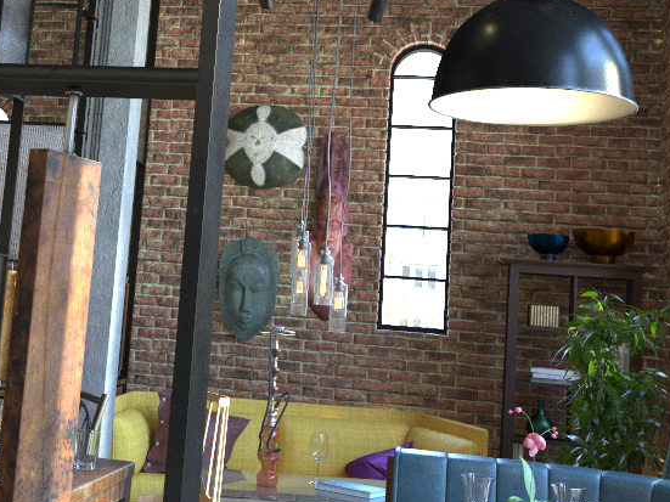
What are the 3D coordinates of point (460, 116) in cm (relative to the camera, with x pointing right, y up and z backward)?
(35, 39, -310)

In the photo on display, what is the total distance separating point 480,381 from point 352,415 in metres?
0.77

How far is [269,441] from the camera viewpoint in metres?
4.87

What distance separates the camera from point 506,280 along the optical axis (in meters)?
6.51

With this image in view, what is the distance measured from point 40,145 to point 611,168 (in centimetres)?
335

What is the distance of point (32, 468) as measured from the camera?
637mm

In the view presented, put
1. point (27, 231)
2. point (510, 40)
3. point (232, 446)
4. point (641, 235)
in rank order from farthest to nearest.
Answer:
1. point (641, 235)
2. point (232, 446)
3. point (510, 40)
4. point (27, 231)

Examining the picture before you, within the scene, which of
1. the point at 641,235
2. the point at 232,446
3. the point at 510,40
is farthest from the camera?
the point at 641,235

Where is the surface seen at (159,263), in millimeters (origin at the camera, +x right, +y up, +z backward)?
(-1038, -76, -6345)

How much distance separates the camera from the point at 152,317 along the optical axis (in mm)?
6327

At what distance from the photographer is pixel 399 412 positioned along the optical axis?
255 inches

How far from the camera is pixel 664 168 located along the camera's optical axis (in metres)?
6.30

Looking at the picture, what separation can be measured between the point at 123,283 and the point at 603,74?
10.5 feet

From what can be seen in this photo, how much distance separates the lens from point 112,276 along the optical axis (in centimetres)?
518

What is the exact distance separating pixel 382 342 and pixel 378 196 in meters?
0.87

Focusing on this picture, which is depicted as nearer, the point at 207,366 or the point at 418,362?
the point at 207,366

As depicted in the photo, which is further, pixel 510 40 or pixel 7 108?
pixel 7 108

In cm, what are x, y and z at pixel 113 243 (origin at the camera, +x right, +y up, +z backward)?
(-108, 3, -519)

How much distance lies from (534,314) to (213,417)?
1.85m

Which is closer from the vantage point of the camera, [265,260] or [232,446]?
[232,446]

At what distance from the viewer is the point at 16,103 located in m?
4.42

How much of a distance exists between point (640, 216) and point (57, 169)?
20.1 ft

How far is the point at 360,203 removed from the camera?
662 cm
